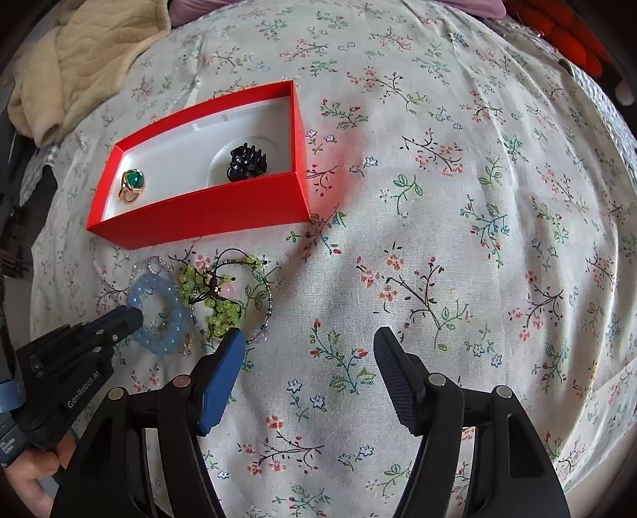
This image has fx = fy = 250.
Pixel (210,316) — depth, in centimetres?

Around 16.1 cm

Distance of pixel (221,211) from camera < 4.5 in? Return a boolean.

False

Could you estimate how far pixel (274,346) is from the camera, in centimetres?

Around 15.6 cm

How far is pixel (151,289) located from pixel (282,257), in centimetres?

Around 12.3 cm

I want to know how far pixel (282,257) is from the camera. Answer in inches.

Around 6.6 in

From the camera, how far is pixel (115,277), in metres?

Around 0.184 m

